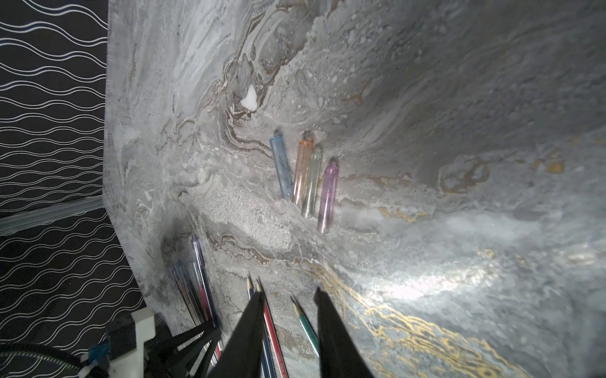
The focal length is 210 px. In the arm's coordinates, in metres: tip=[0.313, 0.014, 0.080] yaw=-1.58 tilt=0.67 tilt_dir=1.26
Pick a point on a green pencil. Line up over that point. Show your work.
Green pencil: pixel (304, 320)
Going straight down, the gripper lands at: (357, 237)
Offset right in the image ≈ -0.045 m
Offset up in the image ≈ -0.099 m
Image right, in the arm's axes = (cos(yaw), sin(yaw)) = (cos(-1.58), sin(-1.58)) = (-0.009, -1.000)
Image up, in the arm's axes = (-sin(yaw), cos(yaw)) = (1.000, -0.009)
Move = offset right × image right + offset up × image up = -0.045 × (-0.009, -1.000) + (-0.099) × (1.000, -0.009) = (-0.099, 0.046) m
Target = tip + move = (0.313, 0.014) + (-0.099, 0.046) = (0.214, 0.060) m
Length of the move = √((-0.099)² + 0.046²) = 0.109 m
Lined up already (within 0.02 m)? 0.109 ≥ 0.02, so no
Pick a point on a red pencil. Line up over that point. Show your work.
Red pencil: pixel (272, 335)
Going straight down, the gripper lands at: (357, 237)
Offset right in the image ≈ -0.091 m
Offset up in the image ≈ -0.152 m
Image right, in the arm's axes = (cos(yaw), sin(yaw)) = (cos(-1.58), sin(-1.58)) = (-0.009, -1.000)
Image up, in the arm's axes = (-sin(yaw), cos(yaw)) = (1.000, -0.009)
Move = offset right × image right + offset up × image up = -0.091 × (-0.009, -1.000) + (-0.152) × (1.000, -0.009) = (-0.151, 0.092) m
Target = tip + move = (0.313, 0.014) + (-0.151, 0.092) = (0.162, 0.106) m
Length of the move = √((-0.151)² + 0.092²) = 0.177 m
Lined up already (within 0.02 m)? 0.177 ≥ 0.02, so no
